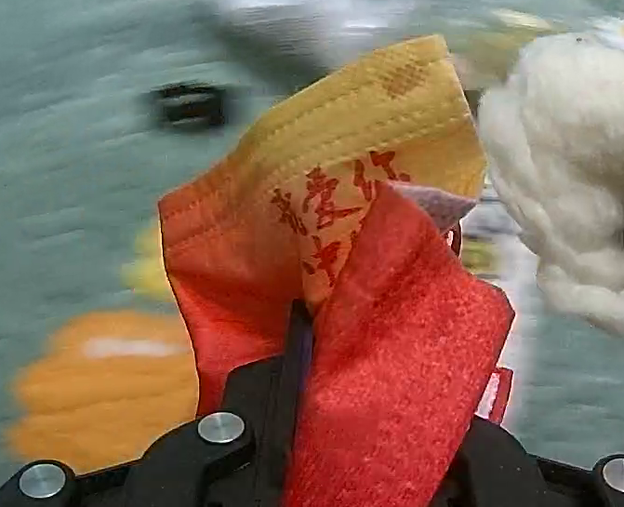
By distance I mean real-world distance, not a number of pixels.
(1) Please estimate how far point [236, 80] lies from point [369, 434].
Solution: Roughly 29.2cm in a straight line.
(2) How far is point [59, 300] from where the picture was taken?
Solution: Estimated at 25.2cm.
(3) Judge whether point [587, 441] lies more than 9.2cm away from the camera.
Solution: Yes
